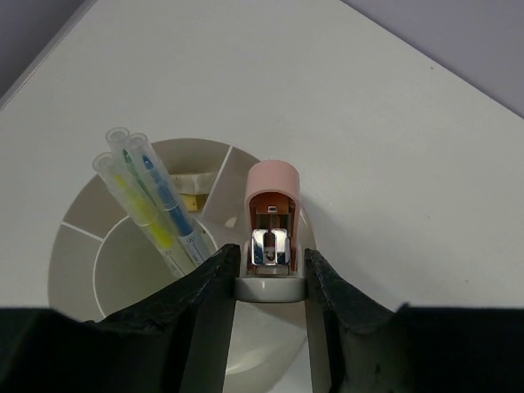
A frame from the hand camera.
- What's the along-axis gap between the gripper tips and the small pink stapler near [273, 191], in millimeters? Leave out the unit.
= 8
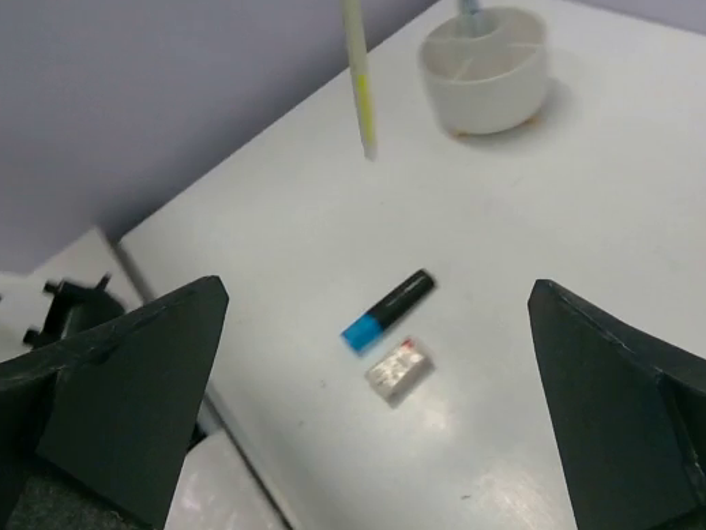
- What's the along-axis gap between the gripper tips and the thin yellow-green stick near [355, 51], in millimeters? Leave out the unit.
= 172
